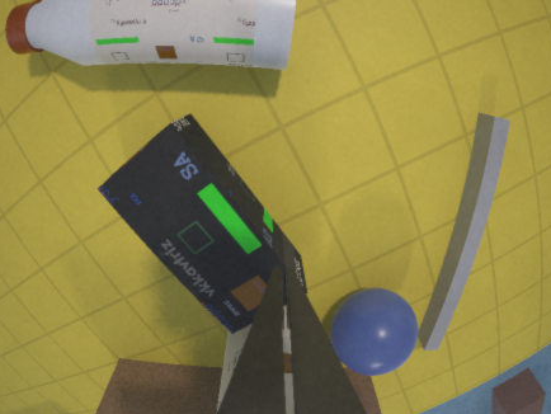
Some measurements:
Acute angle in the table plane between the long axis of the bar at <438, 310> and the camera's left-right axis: 86°
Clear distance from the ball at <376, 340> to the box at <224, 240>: 0.035 metres
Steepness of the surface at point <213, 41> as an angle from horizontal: 40°
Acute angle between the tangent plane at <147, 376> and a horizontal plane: 90°
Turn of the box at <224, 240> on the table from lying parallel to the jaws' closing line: 55°
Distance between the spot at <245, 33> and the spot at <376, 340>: 0.169 metres
